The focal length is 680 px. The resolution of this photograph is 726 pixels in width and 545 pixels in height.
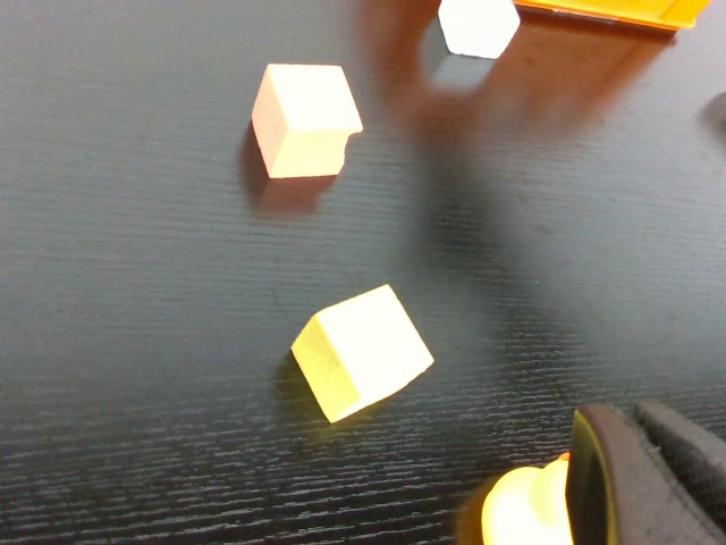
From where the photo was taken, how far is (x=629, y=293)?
0.37 m

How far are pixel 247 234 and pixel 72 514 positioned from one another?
0.438 ft

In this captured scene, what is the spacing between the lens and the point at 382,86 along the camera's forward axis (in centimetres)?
38.4

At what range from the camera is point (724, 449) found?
9.3 cm

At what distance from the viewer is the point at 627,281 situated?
1.240 ft

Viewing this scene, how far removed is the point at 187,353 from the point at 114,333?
2.9cm

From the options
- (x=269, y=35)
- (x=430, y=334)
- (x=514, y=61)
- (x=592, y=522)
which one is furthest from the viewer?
(x=514, y=61)

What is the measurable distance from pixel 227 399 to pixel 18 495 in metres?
0.08

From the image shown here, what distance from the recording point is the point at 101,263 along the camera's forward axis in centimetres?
27.7

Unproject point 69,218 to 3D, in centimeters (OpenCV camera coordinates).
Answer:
(-11.8, -2.6, 28.2)

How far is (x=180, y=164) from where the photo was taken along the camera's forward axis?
0.31 metres

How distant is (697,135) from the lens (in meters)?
0.47

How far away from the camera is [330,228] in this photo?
12.79 inches

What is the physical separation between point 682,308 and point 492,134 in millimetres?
143

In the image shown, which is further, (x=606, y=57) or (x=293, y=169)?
(x=606, y=57)

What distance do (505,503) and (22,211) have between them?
0.22 metres

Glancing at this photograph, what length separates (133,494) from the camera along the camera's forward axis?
0.24 m

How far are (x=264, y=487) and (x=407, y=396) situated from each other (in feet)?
0.24

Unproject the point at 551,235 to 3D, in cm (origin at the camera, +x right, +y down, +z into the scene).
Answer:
(10.5, -2.6, 37.5)

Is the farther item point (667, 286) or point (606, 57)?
point (606, 57)

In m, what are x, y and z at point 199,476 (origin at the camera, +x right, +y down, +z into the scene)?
(-0.058, 0.071, 0.251)

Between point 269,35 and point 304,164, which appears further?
point 269,35

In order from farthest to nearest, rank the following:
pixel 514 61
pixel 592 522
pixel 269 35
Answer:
pixel 514 61 → pixel 269 35 → pixel 592 522
